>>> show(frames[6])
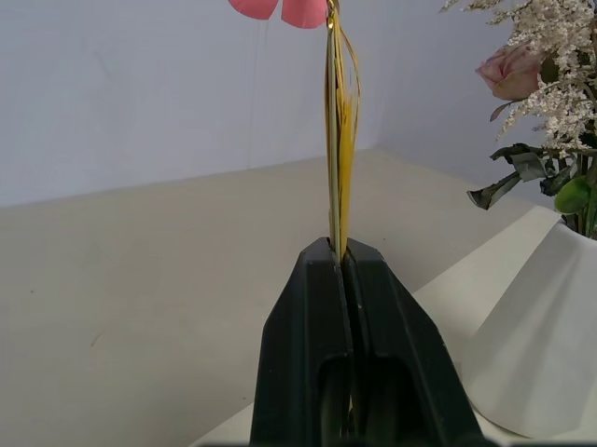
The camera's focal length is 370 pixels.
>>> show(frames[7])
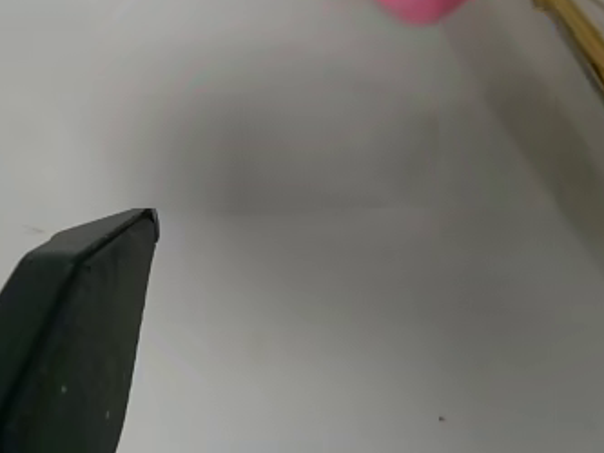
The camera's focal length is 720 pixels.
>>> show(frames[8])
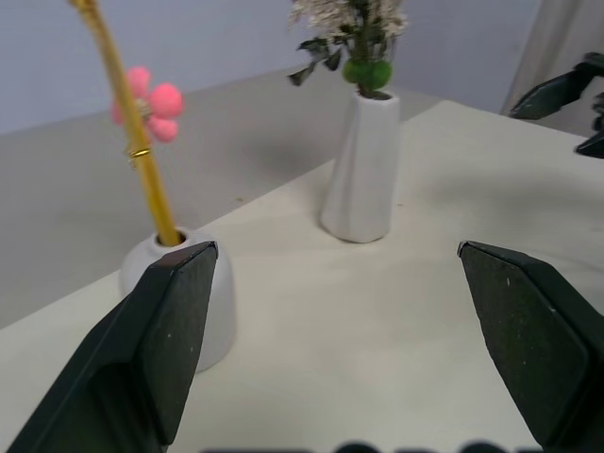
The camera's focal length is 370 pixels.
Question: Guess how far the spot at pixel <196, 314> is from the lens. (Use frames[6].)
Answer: 317 mm

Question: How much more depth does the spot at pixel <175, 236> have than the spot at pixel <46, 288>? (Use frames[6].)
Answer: 111 mm

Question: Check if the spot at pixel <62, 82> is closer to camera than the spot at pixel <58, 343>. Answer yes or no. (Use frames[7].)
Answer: no

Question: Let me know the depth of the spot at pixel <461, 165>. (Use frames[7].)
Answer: 142 mm

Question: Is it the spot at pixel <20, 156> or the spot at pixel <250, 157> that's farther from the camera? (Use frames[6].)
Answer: the spot at pixel <250, 157>

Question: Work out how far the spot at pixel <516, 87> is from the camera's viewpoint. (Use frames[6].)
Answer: 193 mm

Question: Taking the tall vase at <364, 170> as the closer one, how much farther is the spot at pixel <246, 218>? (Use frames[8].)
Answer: 74 mm

